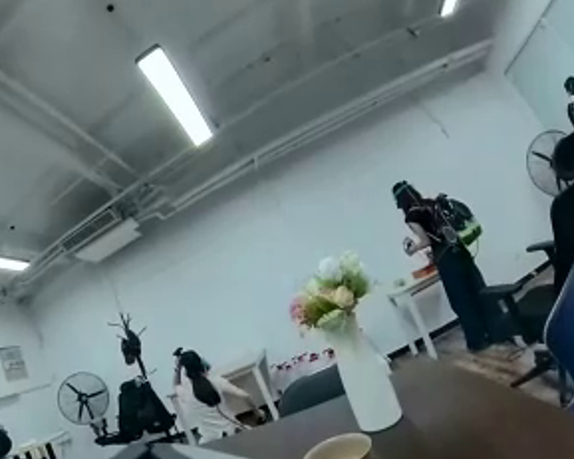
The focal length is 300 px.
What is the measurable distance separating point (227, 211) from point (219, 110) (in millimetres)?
1301

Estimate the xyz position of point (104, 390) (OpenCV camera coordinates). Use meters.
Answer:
(-2.329, 2.167, 3.117)

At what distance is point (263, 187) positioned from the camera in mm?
3951

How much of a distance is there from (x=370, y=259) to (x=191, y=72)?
2.792 meters

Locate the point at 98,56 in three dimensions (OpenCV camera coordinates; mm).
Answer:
(-1449, -1599, 2160)

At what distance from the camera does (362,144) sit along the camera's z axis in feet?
13.284

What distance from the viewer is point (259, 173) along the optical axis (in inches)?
157.99

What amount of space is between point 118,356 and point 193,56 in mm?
3815

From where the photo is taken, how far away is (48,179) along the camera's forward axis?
8.446ft

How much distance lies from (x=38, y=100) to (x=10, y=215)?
63.60 inches

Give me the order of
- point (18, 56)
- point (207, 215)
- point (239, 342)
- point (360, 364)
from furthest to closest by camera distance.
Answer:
point (207, 215) → point (239, 342) → point (18, 56) → point (360, 364)

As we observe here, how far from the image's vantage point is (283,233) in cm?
376.0

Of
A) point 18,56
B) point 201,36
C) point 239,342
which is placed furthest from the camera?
point 239,342

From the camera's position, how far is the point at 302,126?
352.6cm

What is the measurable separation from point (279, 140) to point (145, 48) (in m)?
1.659

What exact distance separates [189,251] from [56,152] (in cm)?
204.4

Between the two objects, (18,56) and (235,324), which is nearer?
(18,56)

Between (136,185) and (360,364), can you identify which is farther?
(136,185)

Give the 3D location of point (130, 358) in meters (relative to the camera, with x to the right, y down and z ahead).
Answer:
(-1.491, 1.280, 2.504)

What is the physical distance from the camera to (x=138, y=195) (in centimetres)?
341.5

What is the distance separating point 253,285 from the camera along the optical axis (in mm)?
3600

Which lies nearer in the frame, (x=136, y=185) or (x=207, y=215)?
(x=136, y=185)

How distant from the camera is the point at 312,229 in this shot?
3.748m
